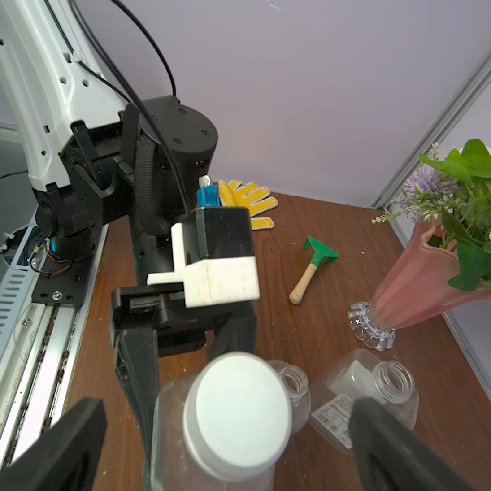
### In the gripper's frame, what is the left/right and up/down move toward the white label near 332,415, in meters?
Move 0.150 m to the right and 0.272 m down.

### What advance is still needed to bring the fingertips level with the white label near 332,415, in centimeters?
The white label near 332,415: 19.5 cm.

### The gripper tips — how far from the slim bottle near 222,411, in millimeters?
approx 9 mm

